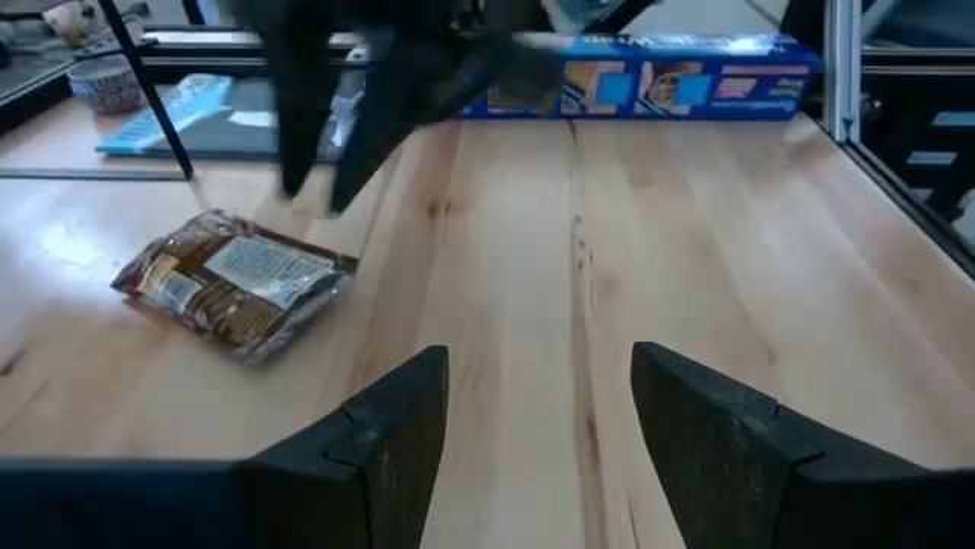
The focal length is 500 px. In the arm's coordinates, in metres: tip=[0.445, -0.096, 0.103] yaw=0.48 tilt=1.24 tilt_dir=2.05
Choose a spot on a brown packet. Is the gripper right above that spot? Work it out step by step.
Brown packet: pixel (229, 282)
Going straight down, the gripper lands: below the picture
Offset right in the picture: about -0.153 m
Offset up in the picture: about 0.131 m
Picture right, in the arm's axes = (cos(yaw), sin(yaw)) = (cos(0.48), sin(0.48)) = (0.887, 0.462)
Picture up, in the arm's axes = (-sin(yaw), cos(yaw)) = (-0.462, 0.887)
Move = offset right * picture right + offset up * picture up = -0.153 * (0.887, 0.462) + 0.131 * (-0.462, 0.887) = (-0.196, 0.046) m
Target = tip + move = (0.445, -0.096) + (-0.196, 0.046) = (0.249, -0.050) m
Distance to move = sqrt((-0.196)^2 + 0.046^2) = 0.201 m
Lined up (within 0.02 m)? 0.201 >= 0.02, so no
